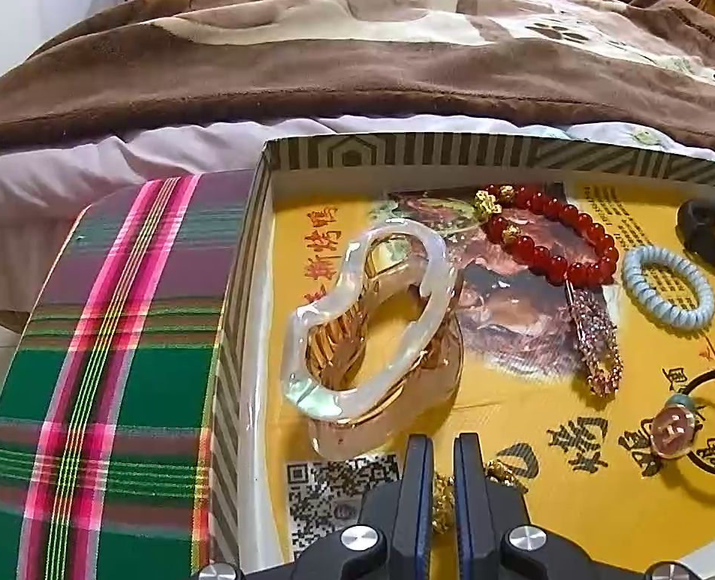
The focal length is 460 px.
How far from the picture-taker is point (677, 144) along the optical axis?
1.445 ft

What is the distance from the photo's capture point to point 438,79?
1.630 ft

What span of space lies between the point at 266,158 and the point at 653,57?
0.996 meters

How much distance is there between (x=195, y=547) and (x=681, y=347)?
0.691 feet

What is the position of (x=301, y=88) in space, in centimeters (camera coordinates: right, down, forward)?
(-6.4, -20.5, 44.0)

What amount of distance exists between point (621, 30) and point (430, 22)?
669mm

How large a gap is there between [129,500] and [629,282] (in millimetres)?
229

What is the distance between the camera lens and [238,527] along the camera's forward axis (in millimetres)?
118

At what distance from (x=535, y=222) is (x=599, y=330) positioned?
0.076m

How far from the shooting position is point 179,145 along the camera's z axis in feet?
1.277

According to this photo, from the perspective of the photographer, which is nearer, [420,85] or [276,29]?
[420,85]

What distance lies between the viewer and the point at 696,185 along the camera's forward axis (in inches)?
9.85

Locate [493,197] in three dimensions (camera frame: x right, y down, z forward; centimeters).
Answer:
(6.9, -4.9, 23.1)

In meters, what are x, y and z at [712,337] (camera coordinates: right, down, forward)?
(0.167, 0.020, 0.172)

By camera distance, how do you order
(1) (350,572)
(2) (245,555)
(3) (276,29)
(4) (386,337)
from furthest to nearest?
(3) (276,29)
(4) (386,337)
(2) (245,555)
(1) (350,572)

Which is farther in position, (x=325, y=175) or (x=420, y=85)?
(x=420, y=85)

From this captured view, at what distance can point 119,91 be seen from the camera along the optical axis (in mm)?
435

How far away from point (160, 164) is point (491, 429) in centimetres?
36.3

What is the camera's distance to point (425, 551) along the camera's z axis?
0.076 metres

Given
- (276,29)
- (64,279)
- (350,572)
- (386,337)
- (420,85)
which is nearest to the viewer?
(350,572)

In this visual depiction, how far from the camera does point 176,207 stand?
252mm

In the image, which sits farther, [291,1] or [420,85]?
[291,1]

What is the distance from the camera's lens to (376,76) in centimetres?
47.2
